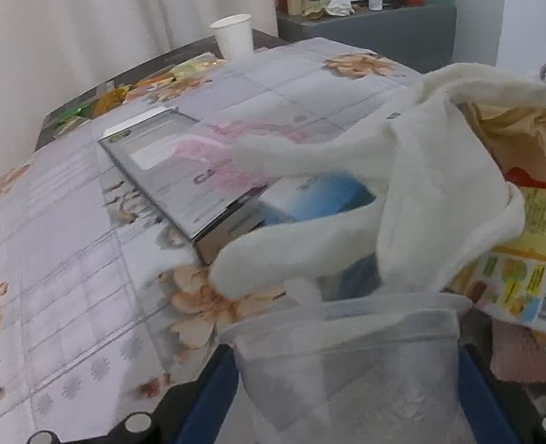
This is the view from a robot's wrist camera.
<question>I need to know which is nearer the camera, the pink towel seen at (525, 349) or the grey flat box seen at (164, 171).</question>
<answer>the pink towel</answer>
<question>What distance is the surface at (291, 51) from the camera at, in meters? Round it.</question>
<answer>approx. 0.48 m</answer>
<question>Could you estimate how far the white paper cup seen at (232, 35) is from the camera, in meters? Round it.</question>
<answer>approx. 0.57 m</answer>
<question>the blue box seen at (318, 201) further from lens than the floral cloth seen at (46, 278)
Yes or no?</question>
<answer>no</answer>
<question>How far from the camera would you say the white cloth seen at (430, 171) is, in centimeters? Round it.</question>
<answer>approx. 11 cm</answer>
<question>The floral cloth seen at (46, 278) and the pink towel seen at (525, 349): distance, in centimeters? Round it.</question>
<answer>approx. 31 cm</answer>
